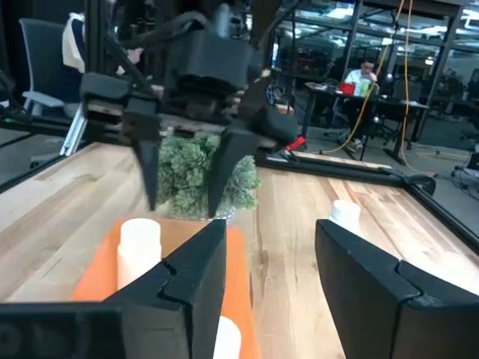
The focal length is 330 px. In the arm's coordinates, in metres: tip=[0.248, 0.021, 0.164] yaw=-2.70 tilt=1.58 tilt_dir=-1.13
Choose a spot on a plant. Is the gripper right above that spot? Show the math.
Plant: pixel (184, 153)
Where the gripper would land: below the image
Offset right in the image ≈ -0.077 m
Offset up in the image ≈ 0.277 m
Image right, in the arm's axes = (cos(yaw), sin(yaw)) = (cos(-2.70), sin(-2.70)) = (-0.904, -0.427)
Image up, in the arm's axes = (-sin(yaw), cos(yaw)) = (0.427, -0.904)
Move = offset right · image right + offset up · image up = -0.077 · (-0.904, -0.427) + 0.277 · (0.427, -0.904) = (0.188, -0.218) m
New position = tip + move = (0.248, 0.021) + (0.188, -0.218) = (0.436, -0.197) m
Length of the move = √(0.188² + (-0.218)²) = 0.288 m
Lined up (within 0.02 m)? 0.288 ≥ 0.02, so no
